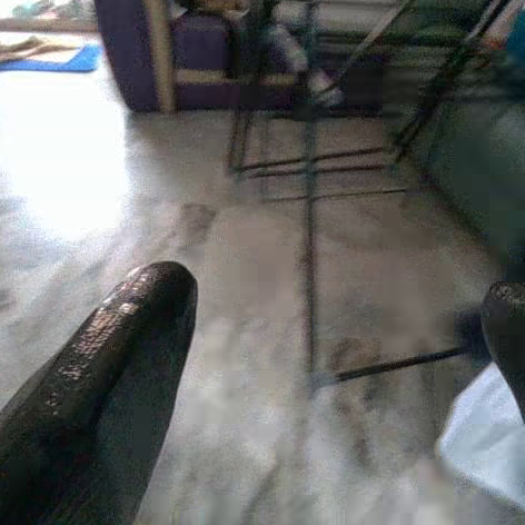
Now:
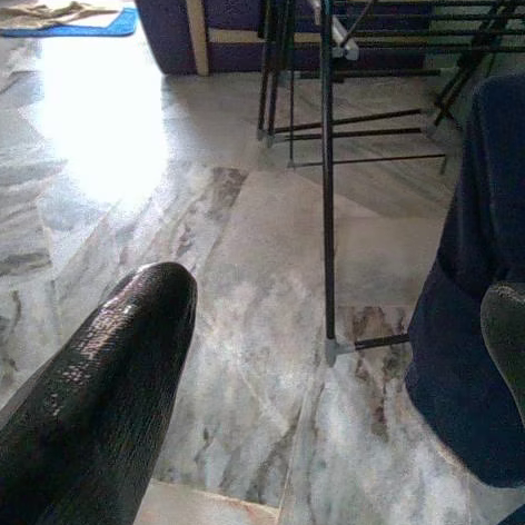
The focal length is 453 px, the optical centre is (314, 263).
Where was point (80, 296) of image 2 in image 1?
[48, 337]
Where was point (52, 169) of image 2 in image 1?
[12, 207]
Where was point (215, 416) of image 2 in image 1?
[197, 457]
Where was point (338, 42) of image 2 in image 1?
[322, 88]
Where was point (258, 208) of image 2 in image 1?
[230, 243]
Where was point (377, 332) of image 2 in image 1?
[356, 362]
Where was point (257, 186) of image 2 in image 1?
[229, 221]
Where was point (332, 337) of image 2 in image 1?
[312, 370]
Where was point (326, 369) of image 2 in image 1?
[308, 403]
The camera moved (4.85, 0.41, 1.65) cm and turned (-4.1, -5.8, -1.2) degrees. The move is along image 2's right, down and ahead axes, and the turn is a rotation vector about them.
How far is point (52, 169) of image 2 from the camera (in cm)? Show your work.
In image 1: (12, 207)
Lens distortion: small
Without the rotation = (12, 207) rotated by (4.1, 5.8, 1.2) degrees = (73, 172)
Shift in x = 73 - 52 = 21 px
Pixels from centre = 73 - 314 = -241 px
Depth = (focal length × move right - pixels from centre × move ahead) / shift = (453 × 4.85 - (-241) × 1.65) / 21 = (2197.05 - (-397.65)) / 21 = 2594.7 / 21 = 123.6 cm
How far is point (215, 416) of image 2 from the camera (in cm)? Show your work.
In image 1: (197, 457)
Lens distortion: small
Without the rotation = (197, 457) rotated by (4.1, 5.8, 1.2) degrees = (244, 414)
Shift in x = 244 - 215 = 29 px
Pixels from centre = 244 - 314 = -70 px
Depth = (focal length × move right - pixels from centre × move ahead) / shift = (453 × 4.85 - (-70) × 1.65) / 29 = (2197.05 - (-115.5)) / 29 = 2312.55 / 29 = 79.7 cm
